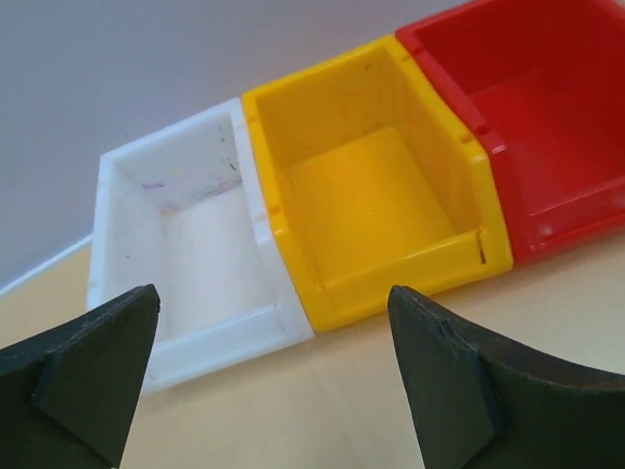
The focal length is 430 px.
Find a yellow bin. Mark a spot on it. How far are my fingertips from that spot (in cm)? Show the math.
Where the fingertips would meet: pixel (272, 293), depth ~ 14.9 cm
Yellow bin: pixel (381, 200), depth ~ 32.1 cm
Forward = object depth - fingertip depth = 32.1 - 14.9 = 17.2 cm
Right of the fingertips ~ 7.5 cm
Down from the fingertips ~ -5.2 cm
Distance = sqrt(forward**2 + right**2 + down**2) = sqrt(17.2**2 + 7.5**2 + (-5.2)**2) = 19.5 cm
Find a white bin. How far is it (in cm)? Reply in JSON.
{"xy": [181, 225], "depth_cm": 37.3}
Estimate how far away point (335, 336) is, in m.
0.28
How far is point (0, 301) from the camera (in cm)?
40.3
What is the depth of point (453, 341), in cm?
9.3
